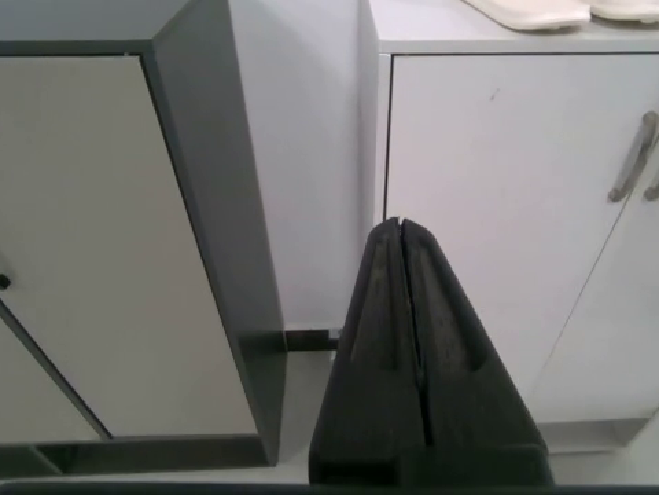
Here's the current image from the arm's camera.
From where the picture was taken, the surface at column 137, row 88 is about 34.2 centimetres away.
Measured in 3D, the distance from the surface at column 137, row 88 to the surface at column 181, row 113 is 4.1 centimetres.
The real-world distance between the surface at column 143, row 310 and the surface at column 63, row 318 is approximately 9.2 centimetres.
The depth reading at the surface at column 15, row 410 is 65.1 centimetres.
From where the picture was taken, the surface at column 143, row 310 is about 50.6 centimetres away.
